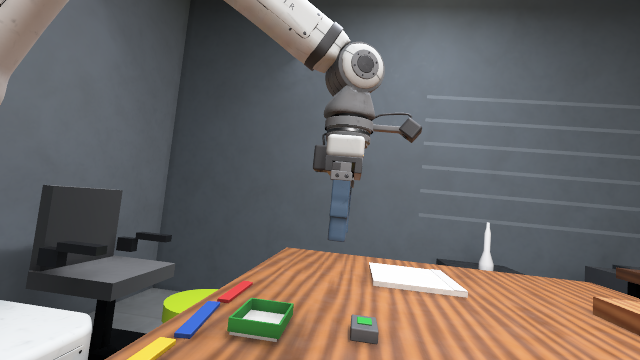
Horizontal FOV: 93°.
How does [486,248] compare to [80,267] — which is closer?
[80,267]

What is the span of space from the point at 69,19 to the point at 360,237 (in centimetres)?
265.2

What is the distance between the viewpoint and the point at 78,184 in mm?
2091

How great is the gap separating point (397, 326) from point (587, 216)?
2880 mm

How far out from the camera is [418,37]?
2880mm

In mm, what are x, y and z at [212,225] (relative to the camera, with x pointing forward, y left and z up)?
(2960, 1052, -445)

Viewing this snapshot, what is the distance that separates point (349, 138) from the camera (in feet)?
1.24

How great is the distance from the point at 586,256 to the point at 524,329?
260.4 cm

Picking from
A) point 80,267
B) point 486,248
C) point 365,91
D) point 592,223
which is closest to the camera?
point 365,91

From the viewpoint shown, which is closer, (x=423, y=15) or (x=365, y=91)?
(x=365, y=91)

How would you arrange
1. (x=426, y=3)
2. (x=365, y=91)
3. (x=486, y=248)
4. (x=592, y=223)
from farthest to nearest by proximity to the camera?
(x=426, y=3) → (x=592, y=223) → (x=486, y=248) → (x=365, y=91)

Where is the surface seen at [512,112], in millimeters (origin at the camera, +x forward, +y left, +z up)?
(2724, -1733, 608)

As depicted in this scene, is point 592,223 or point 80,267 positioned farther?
point 592,223

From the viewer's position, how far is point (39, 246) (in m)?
1.45

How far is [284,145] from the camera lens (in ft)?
9.66

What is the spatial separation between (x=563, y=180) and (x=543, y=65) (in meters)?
1.05

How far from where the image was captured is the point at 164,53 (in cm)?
285.7

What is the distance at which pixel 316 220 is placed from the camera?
2.85m

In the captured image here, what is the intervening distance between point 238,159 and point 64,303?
5.512ft

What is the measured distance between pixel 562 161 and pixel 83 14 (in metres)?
3.87

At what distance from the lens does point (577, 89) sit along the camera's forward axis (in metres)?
2.68

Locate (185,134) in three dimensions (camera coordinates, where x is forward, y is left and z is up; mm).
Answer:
(3073, 1366, 462)

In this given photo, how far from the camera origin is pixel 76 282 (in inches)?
54.71
